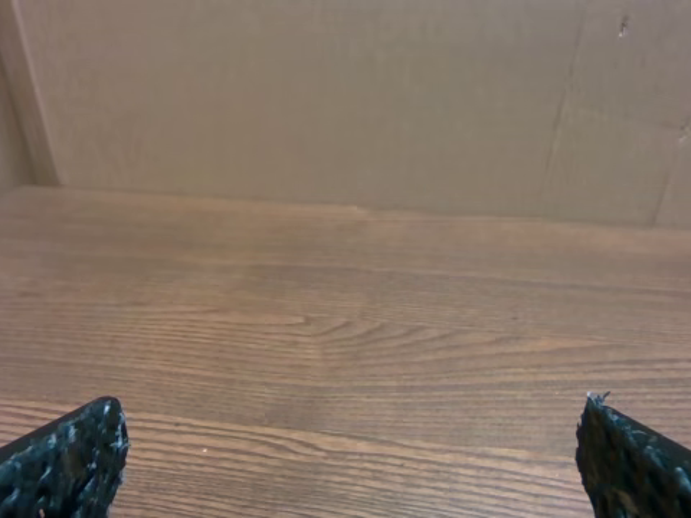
- Which lies at a shorter distance from the camera: the point at (580, 88) or the point at (599, 287)?
- The point at (599, 287).
- Guess how far the point at (186, 264) is from the lens. Report lengths in cm. A rough figure will do.
- About 50 centimeters.
- What is the depth value of the point at (471, 476), in cm? A rough figure will do.
- About 28 centimeters.
